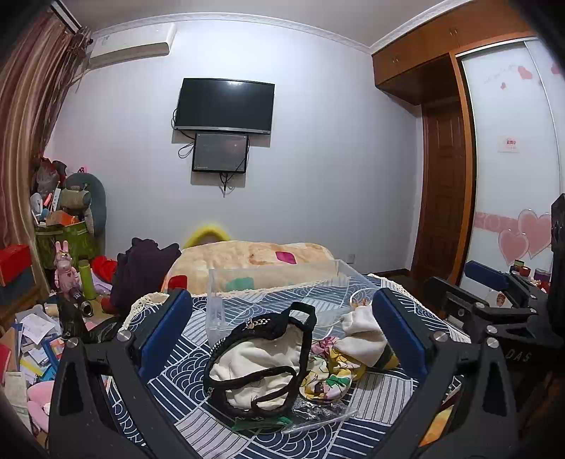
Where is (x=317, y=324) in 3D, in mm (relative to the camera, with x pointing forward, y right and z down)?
(257, 45, 123)

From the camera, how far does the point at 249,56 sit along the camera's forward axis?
4.618ft

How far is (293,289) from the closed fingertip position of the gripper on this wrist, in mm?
328

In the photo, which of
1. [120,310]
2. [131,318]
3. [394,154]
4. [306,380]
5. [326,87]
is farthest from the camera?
[394,154]

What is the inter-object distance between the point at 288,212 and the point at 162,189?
1031 millimetres

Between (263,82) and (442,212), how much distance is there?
2121mm

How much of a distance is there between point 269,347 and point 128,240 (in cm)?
174.4

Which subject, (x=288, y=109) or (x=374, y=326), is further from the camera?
(x=288, y=109)

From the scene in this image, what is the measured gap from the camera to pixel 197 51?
1271 mm

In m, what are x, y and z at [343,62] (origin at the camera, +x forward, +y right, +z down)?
(1.641, 0.609, -1.663)

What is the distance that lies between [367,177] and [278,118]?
3.296ft

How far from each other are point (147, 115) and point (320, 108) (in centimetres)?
145.0

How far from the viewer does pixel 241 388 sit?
164mm

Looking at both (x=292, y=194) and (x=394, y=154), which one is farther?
(x=394, y=154)

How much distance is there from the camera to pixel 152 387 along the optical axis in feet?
0.58

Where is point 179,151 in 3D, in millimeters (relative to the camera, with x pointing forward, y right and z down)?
(1433, -782, -582)

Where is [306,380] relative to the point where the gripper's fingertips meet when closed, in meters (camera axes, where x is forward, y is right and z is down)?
(0.052, 0.024, 0.122)

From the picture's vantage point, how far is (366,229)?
6.700ft

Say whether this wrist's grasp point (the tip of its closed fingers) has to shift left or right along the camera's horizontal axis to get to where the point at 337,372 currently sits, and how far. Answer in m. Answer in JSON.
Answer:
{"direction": "right", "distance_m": 0.060}

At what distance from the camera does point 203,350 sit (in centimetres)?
26.5

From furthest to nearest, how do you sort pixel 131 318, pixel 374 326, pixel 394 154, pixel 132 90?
pixel 394 154 > pixel 132 90 > pixel 131 318 > pixel 374 326

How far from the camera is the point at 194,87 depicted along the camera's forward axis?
1296 mm

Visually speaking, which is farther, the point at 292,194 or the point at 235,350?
the point at 292,194

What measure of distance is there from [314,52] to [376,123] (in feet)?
3.09

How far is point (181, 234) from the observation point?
1.56m

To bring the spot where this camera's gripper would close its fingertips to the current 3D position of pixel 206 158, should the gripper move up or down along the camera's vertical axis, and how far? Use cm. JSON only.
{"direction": "up", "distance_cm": 53.8}

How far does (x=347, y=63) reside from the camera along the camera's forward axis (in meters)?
1.66
